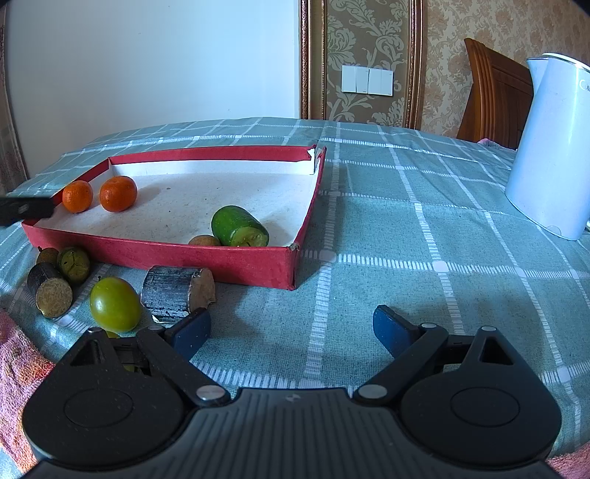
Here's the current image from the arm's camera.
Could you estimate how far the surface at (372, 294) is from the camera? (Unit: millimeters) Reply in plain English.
I'd estimate 175 millimetres.
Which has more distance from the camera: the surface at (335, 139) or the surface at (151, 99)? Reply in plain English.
The surface at (151, 99) is further.
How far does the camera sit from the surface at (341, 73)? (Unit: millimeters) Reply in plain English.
Depth: 717 millimetres.
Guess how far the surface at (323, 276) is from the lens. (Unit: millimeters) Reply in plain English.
190 millimetres from the camera.
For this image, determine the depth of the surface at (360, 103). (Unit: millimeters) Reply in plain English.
780 millimetres from the camera.
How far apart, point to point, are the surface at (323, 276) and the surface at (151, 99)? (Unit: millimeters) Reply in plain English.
Straight line: 929 millimetres.
